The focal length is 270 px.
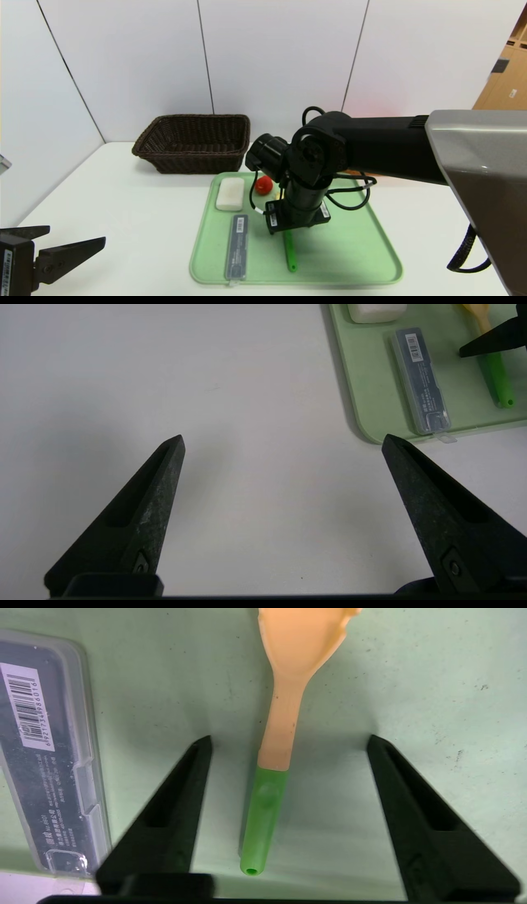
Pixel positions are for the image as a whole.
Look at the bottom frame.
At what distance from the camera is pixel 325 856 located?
6.50 inches

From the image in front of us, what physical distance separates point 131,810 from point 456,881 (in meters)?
0.147

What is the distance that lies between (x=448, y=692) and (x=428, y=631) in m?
0.030

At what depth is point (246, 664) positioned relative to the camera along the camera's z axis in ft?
0.384

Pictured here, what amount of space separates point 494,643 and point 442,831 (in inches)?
3.64

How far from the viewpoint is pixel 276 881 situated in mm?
173

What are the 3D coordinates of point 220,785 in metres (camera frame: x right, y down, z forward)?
(-0.024, 0.014, 0.142)

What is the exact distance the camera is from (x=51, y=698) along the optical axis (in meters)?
0.117

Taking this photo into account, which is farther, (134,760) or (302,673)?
(134,760)

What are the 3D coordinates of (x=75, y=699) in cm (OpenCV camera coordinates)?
(-8.6, -2.7, 12.0)

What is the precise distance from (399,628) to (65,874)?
0.219 metres

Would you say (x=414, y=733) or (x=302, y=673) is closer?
(x=302, y=673)

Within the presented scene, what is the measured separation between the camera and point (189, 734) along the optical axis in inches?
5.12

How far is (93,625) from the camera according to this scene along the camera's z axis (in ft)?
0.359

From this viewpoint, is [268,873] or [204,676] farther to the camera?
[268,873]

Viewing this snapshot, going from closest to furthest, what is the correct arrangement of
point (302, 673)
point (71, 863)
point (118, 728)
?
point (302, 673) → point (118, 728) → point (71, 863)

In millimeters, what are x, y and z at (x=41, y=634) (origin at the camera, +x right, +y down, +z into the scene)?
(-93, -52, 110)

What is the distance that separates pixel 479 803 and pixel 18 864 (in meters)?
0.274

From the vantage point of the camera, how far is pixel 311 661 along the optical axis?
10.3 centimetres

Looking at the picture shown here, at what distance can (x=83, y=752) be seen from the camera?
13.0 cm

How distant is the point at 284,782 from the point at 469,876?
7.6cm

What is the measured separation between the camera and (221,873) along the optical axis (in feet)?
0.556

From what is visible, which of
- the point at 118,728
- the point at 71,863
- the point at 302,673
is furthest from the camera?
the point at 71,863
